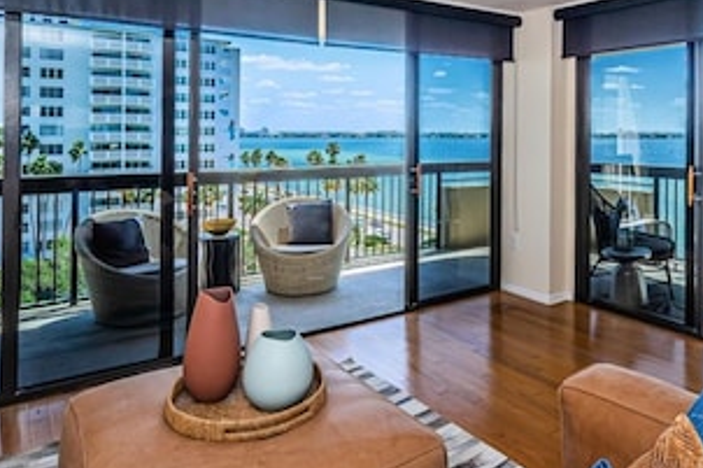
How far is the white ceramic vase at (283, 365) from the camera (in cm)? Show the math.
Endpoints: (278, 328), (278, 411)
Actual span ≈ 25.0 cm
Span in the image = 411 - 328 = 83 px
Focal length ≈ 620 px
Distance from the camera = focal length · actual span / span in the image = 620 · 25.0 / 83 = 186.7 cm
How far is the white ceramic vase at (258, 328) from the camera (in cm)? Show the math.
Endpoints: (257, 302), (248, 355)
Actual span ≈ 18.6 cm
Span in the image = √((257 - 248)² + (355 - 302)²) = 54 px
Distance from the camera = focal length · actual span / span in the image = 620 · 18.6 / 54 = 213.6 cm
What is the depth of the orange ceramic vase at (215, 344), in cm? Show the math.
Endpoints: (214, 287), (210, 403)
Actual span ≈ 35.9 cm
Span in the image = √((214 - 210)² + (403 - 287)²) = 116 px
Distance from the camera = focal length · actual span / span in the image = 620 · 35.9 / 116 = 191.9 cm
